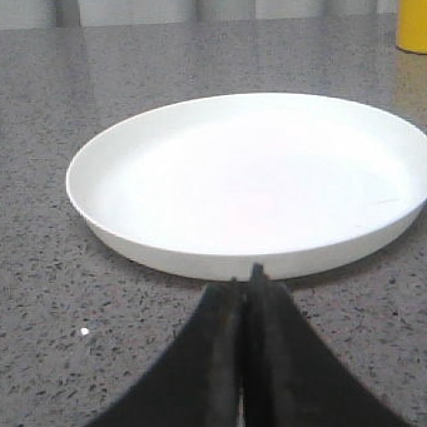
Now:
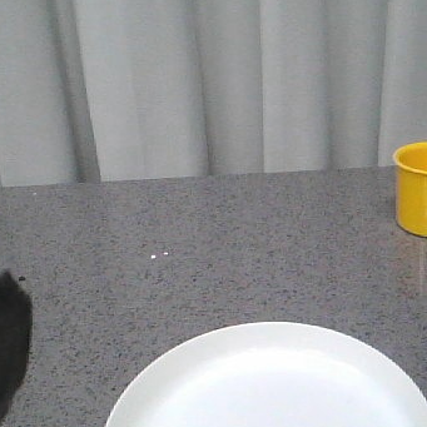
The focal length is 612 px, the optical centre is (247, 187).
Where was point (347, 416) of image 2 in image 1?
[339, 164]
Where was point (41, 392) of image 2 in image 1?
[8, 156]
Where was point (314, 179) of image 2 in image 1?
[309, 22]
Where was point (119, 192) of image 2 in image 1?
[101, 32]
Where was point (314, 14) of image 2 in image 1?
out of view
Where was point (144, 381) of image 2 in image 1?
[119, 134]
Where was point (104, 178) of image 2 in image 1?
[85, 24]
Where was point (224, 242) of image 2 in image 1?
[211, 61]
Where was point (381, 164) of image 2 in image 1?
[380, 11]
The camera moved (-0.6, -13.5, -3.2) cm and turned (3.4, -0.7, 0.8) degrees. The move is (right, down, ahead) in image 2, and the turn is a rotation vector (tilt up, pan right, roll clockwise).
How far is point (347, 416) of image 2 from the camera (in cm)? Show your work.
In image 1: (339, 164)
Lens distortion: small
Corrected for the turn = (339, 164) rotated by (-3.4, 0.7, -0.8) degrees = (347, 199)
Shift in y = 199 - 416 = -217 px
Pixels from centre = 199 - 187 = 12 px
Depth = (focal length * move down - pixels from centre * move ahead) / shift = (612 * (-13.5) - 12 * (-3.2)) / (-217) = (-8262 - (-38.4)) / (-217) = -8223.6 / (-217) = 37.9 cm
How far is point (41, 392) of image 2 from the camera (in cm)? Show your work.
In image 1: (8, 156)
Lens distortion: small
Corrected for the turn = (8, 156) rotated by (-3.4, 0.7, -0.8) degrees = (17, 196)
Shift in y = 196 - 392 = -196 px
Pixels from centre = 196 - 187 = 9 px
Depth = (focal length * move down - pixels from centre * move ahead) / shift = (612 * (-13.5) - 9 * (-3.2)) / (-196) = (-8262 - (-28.8)) / (-196) = -8233.2 / (-196) = 42.0 cm
